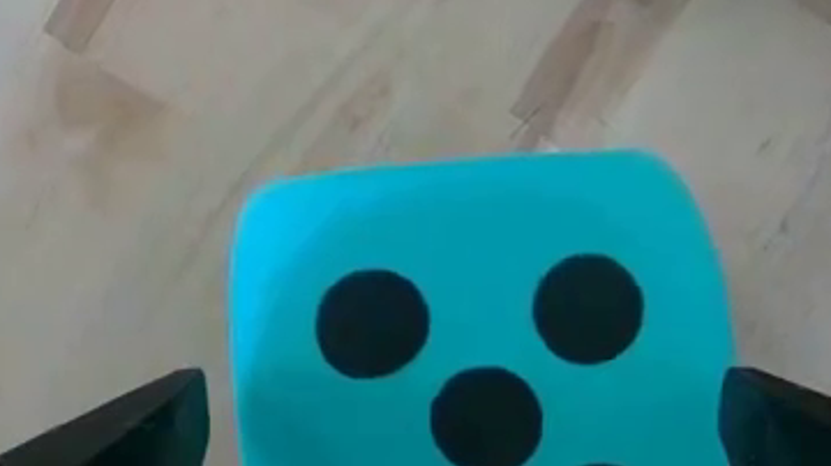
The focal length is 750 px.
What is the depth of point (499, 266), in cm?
10.9
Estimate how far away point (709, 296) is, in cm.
11.0
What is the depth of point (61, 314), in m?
0.191
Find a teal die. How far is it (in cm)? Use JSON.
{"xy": [483, 337], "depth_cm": 11.0}
